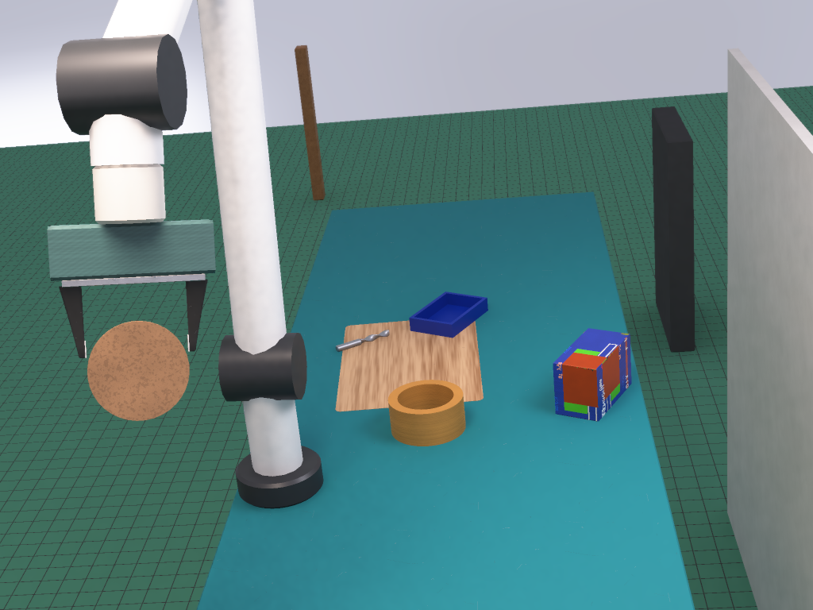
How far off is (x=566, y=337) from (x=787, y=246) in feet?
1.31

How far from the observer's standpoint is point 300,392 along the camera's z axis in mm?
1601

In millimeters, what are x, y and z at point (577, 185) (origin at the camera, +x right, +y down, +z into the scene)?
(678, -473, 5203)

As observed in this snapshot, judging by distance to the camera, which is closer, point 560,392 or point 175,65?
point 175,65

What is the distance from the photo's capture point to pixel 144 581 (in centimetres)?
289.6

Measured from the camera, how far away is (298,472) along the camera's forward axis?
1.63 meters

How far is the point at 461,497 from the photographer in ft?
5.28

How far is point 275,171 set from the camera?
18.982 feet

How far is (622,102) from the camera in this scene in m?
6.33

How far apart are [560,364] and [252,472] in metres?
0.43

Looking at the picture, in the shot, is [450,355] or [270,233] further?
[450,355]

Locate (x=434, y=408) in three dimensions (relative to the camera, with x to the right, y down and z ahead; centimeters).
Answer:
(3.7, 13.6, 172.9)

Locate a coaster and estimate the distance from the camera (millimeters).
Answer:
(138, 370), 1177 millimeters

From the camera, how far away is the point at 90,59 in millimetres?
1121

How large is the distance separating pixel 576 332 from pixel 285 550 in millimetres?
683

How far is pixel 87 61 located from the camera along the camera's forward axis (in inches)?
44.14

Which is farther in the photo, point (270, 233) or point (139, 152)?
point (270, 233)

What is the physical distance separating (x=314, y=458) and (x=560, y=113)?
188.77 inches
